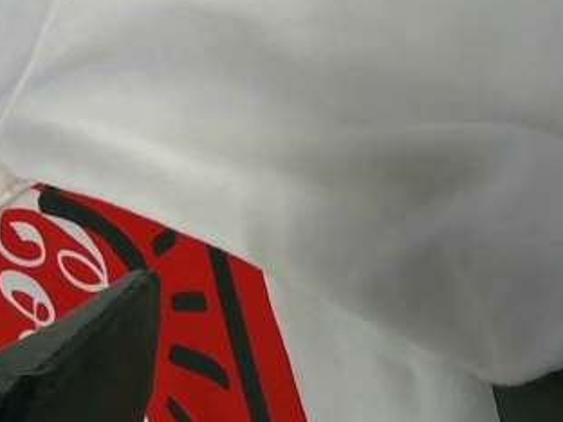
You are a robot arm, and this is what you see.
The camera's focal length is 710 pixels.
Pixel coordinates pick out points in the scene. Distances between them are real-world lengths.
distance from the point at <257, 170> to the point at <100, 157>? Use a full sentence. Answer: In the real scene, the point at <257, 170> and the point at <100, 157> are separated by 6.4 centimetres, point to point.
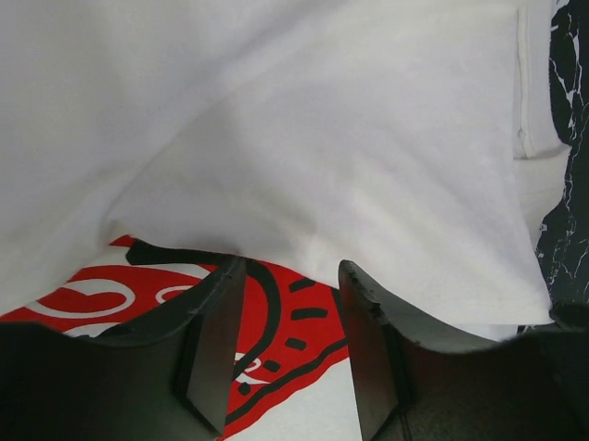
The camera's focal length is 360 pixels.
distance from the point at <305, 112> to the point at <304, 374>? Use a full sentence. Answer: In the real scene, the point at <305, 112> and the point at <304, 374> are separated by 14.6 centimetres, point to point.
